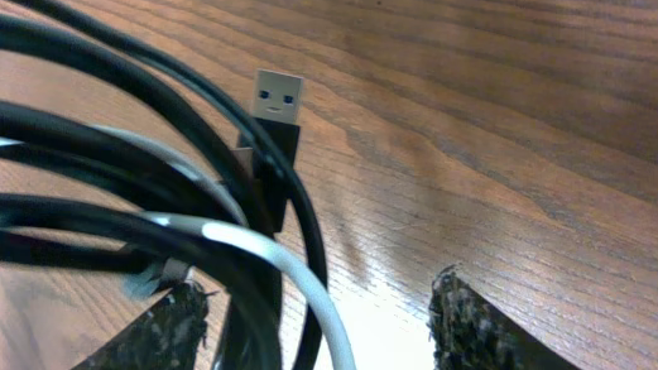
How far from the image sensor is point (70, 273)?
1.051ft

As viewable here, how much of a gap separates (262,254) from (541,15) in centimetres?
16.3

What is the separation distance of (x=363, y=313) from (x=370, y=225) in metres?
0.043

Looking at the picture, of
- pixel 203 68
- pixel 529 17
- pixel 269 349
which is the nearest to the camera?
pixel 269 349

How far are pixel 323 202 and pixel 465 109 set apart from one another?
0.083 m

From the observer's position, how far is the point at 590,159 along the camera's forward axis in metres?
0.163

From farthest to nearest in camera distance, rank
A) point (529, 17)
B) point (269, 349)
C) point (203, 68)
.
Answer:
point (203, 68), point (529, 17), point (269, 349)

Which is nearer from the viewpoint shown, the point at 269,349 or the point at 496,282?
the point at 269,349

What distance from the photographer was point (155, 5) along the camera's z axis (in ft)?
0.981

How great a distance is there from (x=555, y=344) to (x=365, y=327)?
7.9 centimetres

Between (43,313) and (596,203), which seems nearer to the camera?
(596,203)

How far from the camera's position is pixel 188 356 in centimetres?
8.4

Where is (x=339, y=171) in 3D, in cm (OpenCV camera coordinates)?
(0.5, -0.7, 21.4)

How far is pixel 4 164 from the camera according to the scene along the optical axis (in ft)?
1.277

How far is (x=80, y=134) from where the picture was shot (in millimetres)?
69

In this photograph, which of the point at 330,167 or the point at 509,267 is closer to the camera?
the point at 509,267

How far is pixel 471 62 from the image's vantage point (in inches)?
7.36

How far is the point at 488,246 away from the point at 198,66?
210 millimetres

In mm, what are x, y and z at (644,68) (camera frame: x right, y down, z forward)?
(118, -44, 157)

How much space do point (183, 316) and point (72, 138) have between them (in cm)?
4.0

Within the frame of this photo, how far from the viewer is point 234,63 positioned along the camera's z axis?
25.5 centimetres

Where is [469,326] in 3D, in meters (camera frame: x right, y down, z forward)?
(0.025, 0.025, 0.075)

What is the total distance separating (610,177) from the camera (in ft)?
0.524
